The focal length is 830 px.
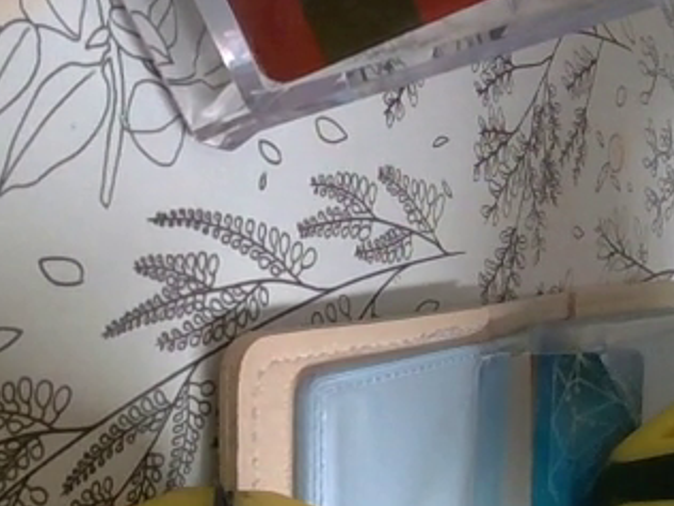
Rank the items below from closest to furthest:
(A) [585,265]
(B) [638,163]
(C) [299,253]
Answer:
(C) [299,253]
(A) [585,265]
(B) [638,163]

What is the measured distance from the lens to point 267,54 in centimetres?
8.9

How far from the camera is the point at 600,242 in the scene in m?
0.196

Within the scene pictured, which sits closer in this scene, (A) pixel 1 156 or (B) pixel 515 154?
(A) pixel 1 156

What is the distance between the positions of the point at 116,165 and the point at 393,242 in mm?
54

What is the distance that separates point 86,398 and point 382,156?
0.201ft

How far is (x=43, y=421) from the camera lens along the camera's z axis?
0.265 ft

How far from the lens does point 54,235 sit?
0.266 ft

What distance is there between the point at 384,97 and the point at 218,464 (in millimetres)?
60

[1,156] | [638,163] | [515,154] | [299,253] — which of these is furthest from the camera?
[638,163]

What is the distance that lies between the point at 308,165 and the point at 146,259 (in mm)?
31

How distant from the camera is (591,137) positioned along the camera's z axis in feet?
0.628

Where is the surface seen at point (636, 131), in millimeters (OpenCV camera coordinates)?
(72, -30, 213)

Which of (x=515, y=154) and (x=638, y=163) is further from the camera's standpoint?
(x=638, y=163)

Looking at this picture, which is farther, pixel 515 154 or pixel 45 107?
pixel 515 154

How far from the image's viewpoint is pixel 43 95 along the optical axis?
8.0cm

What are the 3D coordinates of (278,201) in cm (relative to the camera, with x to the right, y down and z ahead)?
(-0.8, -0.7, 10.9)

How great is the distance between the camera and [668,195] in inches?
9.17

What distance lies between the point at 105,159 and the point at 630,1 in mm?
54

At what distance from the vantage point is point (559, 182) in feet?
0.583

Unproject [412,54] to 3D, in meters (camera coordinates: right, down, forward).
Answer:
(0.008, -0.021, 0.091)

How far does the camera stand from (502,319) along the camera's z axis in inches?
5.99

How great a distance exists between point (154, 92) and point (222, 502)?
0.148ft
